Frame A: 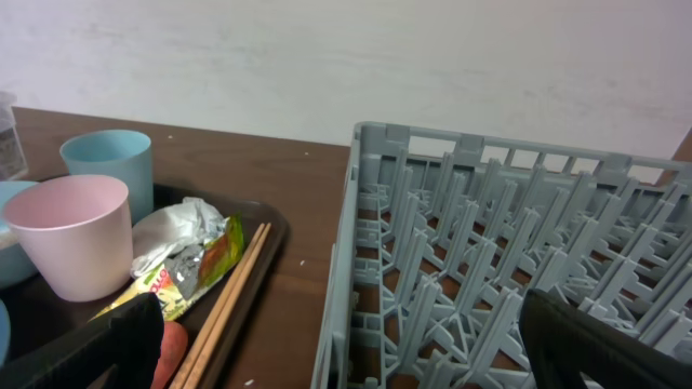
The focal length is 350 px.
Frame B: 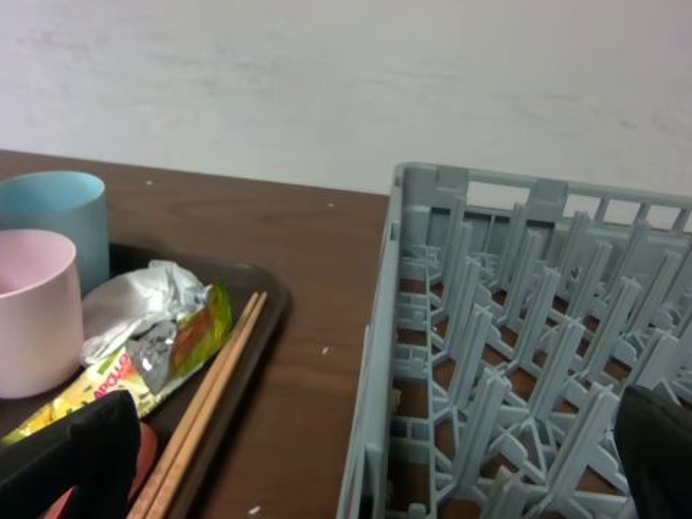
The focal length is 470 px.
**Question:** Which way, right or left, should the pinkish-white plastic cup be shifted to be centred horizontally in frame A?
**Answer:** right

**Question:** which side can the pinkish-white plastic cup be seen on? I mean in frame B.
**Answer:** left

